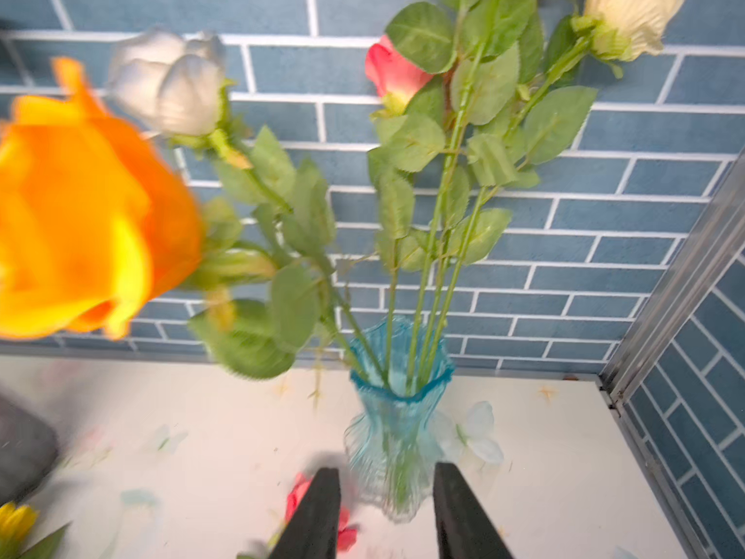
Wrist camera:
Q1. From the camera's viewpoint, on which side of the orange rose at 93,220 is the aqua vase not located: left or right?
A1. left

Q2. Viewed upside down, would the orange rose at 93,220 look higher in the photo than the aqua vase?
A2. no

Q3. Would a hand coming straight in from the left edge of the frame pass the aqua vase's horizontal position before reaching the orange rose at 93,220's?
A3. no

